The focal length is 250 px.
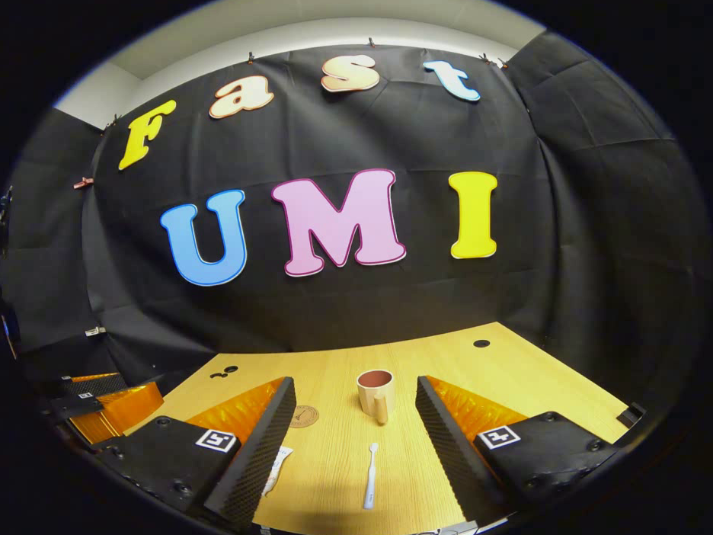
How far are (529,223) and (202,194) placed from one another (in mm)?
1118

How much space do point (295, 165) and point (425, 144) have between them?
0.403m

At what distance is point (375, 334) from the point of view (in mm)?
787

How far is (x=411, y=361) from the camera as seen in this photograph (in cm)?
64.6

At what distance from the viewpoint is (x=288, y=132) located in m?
0.616

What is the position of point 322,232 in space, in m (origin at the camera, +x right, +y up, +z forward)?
(-0.096, 0.114, 0.686)

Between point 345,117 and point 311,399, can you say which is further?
point 345,117

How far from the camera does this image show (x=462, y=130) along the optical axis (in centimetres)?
64.9

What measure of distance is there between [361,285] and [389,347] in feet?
0.847

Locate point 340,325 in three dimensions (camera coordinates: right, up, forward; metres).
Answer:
(-0.052, -0.214, 0.771)

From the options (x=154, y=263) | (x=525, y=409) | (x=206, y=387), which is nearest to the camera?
(x=525, y=409)

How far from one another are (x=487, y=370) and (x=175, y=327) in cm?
104.5

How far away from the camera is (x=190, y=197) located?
24.08 inches

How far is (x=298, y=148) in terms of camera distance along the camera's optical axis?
63.2cm

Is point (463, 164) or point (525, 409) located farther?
point (463, 164)

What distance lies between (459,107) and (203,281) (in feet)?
3.607

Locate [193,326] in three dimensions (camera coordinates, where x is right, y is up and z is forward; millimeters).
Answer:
(-602, -244, 734)

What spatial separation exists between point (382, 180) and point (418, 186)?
0.370 feet

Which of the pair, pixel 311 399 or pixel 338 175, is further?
pixel 338 175

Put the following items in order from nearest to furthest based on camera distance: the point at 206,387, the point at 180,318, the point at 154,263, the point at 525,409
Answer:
the point at 525,409
the point at 206,387
the point at 154,263
the point at 180,318

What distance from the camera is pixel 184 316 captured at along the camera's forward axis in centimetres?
71.5

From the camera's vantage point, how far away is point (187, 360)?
747 mm

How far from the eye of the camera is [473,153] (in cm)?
66.8
